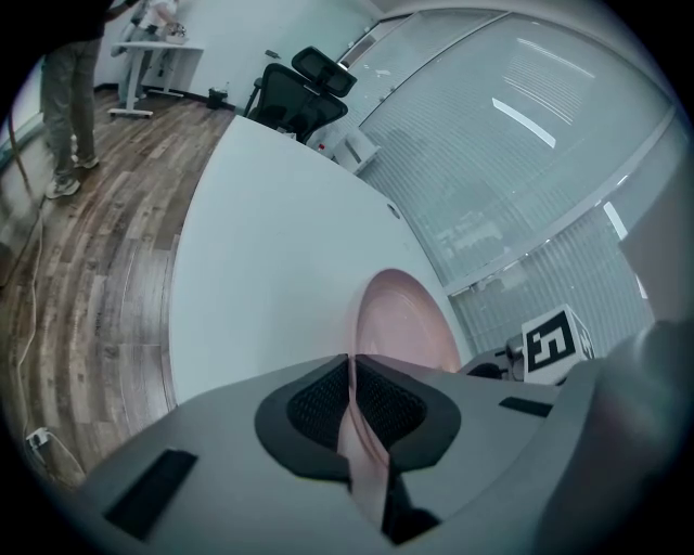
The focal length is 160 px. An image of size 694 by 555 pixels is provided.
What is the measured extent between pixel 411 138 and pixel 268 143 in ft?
2.21

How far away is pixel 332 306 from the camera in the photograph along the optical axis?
16.3 centimetres

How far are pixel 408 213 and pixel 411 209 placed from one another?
0.70 inches

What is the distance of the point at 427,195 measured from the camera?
0.54m

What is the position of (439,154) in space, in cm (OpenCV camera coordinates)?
(35.0, -47.3, 49.8)

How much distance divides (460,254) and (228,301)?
1.888 ft

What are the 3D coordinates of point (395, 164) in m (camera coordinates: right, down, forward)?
(0.208, -0.510, 0.643)

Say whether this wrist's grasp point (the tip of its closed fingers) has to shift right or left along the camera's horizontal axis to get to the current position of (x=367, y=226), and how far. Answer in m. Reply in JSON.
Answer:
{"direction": "right", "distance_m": 0.027}

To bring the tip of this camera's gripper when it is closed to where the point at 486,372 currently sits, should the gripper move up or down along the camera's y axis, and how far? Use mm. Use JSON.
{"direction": "down", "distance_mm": 76}

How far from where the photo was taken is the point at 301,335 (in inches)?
4.98

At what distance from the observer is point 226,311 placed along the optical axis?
9.6 centimetres

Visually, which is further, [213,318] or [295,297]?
[295,297]

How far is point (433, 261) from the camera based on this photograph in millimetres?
524

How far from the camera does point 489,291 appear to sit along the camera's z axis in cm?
39.4

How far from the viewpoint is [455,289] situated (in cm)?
45.9

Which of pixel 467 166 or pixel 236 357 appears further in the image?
pixel 467 166

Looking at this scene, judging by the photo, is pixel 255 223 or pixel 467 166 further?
pixel 467 166

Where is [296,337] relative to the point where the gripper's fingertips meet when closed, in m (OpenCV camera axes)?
(-0.050, -0.004, 0.013)

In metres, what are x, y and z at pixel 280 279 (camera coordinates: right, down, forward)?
(-0.060, 0.002, 0.137)

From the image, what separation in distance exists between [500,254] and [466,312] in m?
0.20

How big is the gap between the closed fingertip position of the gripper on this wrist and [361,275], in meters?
0.12

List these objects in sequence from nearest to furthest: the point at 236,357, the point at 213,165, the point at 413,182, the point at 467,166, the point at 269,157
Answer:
the point at 236,357, the point at 213,165, the point at 269,157, the point at 467,166, the point at 413,182

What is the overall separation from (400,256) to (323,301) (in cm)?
25.6

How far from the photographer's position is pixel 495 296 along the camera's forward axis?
0.38 m

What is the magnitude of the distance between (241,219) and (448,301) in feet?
1.78

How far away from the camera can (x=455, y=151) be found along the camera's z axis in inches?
17.80

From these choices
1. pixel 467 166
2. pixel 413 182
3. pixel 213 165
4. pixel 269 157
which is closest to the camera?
pixel 213 165
